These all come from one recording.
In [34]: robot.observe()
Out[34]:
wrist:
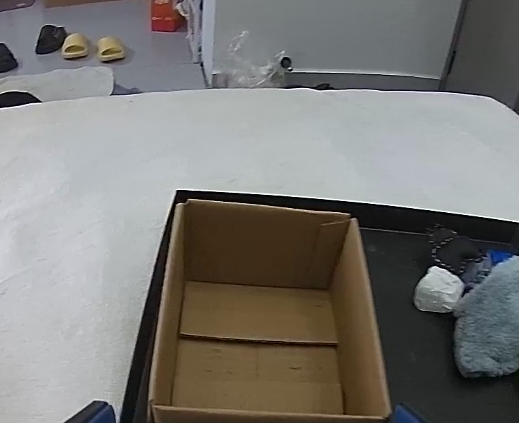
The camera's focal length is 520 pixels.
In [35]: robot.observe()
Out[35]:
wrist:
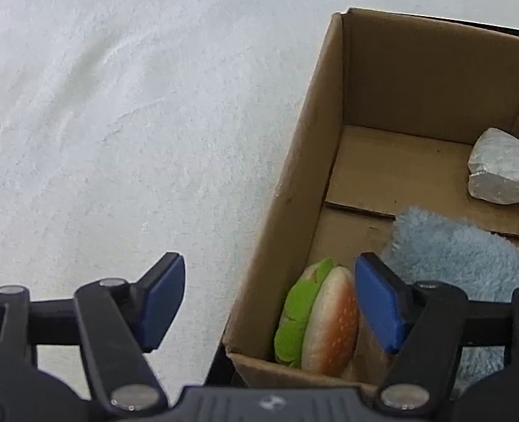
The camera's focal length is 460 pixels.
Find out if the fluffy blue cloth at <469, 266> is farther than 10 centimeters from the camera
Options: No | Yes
Yes
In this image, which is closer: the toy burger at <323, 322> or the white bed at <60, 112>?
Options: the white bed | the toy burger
the toy burger
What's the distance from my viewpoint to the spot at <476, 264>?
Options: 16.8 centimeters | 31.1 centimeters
16.8 centimeters
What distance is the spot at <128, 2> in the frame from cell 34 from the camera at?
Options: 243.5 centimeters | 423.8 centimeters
243.5 centimeters
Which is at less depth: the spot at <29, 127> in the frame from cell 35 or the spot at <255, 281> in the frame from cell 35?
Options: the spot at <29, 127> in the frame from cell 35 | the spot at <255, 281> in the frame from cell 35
the spot at <255, 281> in the frame from cell 35
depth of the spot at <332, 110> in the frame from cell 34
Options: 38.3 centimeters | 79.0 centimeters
79.0 centimeters
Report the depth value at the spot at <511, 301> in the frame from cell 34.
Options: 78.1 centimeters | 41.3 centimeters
41.3 centimeters
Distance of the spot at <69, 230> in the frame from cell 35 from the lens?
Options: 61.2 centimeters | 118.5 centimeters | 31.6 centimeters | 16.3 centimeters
31.6 centimeters
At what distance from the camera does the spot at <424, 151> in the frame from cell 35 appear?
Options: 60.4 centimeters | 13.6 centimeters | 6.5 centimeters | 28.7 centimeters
28.7 centimeters
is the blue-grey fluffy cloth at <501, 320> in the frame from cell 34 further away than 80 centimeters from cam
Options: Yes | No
No
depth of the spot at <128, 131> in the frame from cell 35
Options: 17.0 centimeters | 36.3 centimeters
36.3 centimeters
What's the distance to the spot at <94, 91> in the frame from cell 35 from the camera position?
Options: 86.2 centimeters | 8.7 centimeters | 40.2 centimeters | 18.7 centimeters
40.2 centimeters
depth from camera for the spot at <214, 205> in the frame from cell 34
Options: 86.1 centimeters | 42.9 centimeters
42.9 centimeters
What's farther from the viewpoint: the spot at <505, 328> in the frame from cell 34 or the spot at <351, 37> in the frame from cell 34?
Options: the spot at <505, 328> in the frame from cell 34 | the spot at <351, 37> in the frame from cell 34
the spot at <351, 37> in the frame from cell 34
